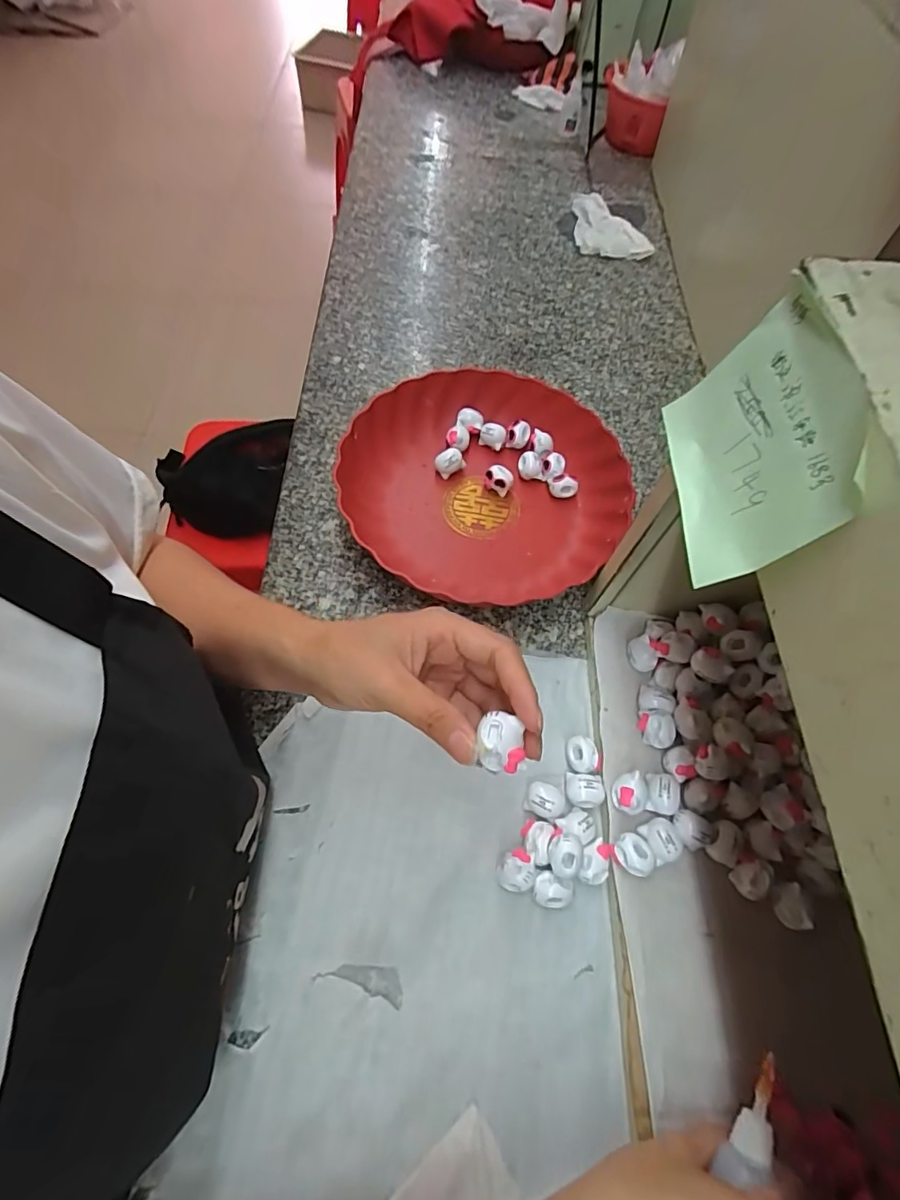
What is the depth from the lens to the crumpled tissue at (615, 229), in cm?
69.6
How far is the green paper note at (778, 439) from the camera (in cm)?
19.7
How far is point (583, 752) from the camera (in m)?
0.361
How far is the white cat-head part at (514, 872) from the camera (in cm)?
32.8
